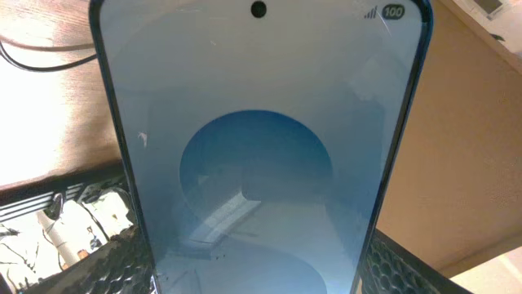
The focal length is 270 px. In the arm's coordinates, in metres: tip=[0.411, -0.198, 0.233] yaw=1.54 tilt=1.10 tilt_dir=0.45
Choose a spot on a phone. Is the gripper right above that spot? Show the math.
Phone: at (259, 88)
Spot straight below the gripper: (259, 241)
Offset right in the picture ≈ 0.027 m
Offset up in the picture ≈ 0.042 m
Picture right, in the arm's axes = (cos(yaw), sin(yaw)) = (cos(1.54), sin(1.54)) = (0.031, 1.000)
Picture up, in the arm's axes = (-sin(yaw), cos(yaw)) = (-1.000, 0.031)
Move = offset right × picture right + offset up × picture up = 0.027 × (0.031, 1.000) + 0.042 × (-1.000, 0.031) = (-0.041, 0.028) m
Target = tip + move = (0.411, -0.198) + (-0.041, 0.028) = (0.370, -0.170) m
Length of the move = √((-0.041)² + 0.028²) = 0.050 m
Lined up (within 0.02 m)? 0.050 ≥ 0.02, so no
